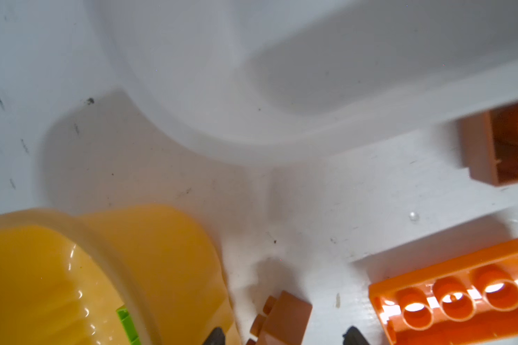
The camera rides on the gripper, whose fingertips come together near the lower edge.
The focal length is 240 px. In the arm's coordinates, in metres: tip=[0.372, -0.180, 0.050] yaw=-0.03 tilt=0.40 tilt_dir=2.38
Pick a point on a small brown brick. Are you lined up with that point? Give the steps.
Small brown brick: at (278, 344)
Where the gripper would land: (303, 285)
Gap right in the image ≈ -0.005 m
Gap up in the image ≈ -0.013 m
Image right, in the arm's axes = (cos(yaw), sin(yaw)) = (cos(-0.03), sin(-0.03)) = (1.000, -0.030)
Image up, in the arm's axes = (-sin(yaw), cos(yaw)) = (0.030, 1.000)
Move = gap right · image right + gap up · image up = -0.005 · (1.000, -0.030) + (-0.013) · (0.030, 1.000) = (-0.005, -0.013) m
New position = tip + move = (0.372, -0.180) + (-0.005, -0.013) = (0.367, -0.193) m
Distance to move = √((-0.005)² + (-0.013)²) = 0.014 m
Lined up (within 0.02 m)? 0.014 < 0.02, so yes
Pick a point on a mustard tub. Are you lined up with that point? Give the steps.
Mustard tub: at (40, 308)
Where the gripper would land: (303, 285)
Gap right in the image ≈ -0.191 m
Gap up in the image ≈ -0.036 m
Image right, in the arm's axes = (cos(yaw), sin(yaw)) = (cos(-0.03), sin(-0.03)) = (1.000, -0.030)
Image up, in the arm's axes = (-sin(yaw), cos(yaw)) = (0.030, 1.000)
Move = gap right · image right + gap up · image up = -0.191 · (1.000, -0.030) + (-0.036) · (0.030, 1.000) = (-0.192, -0.030) m
New position = tip + move = (0.372, -0.180) + (-0.192, -0.030) = (0.180, -0.210) m
Distance to move = √((-0.192)² + (-0.030)²) = 0.194 m
Lined up (within 0.02 m)? 0.194 ≥ 0.02, so no
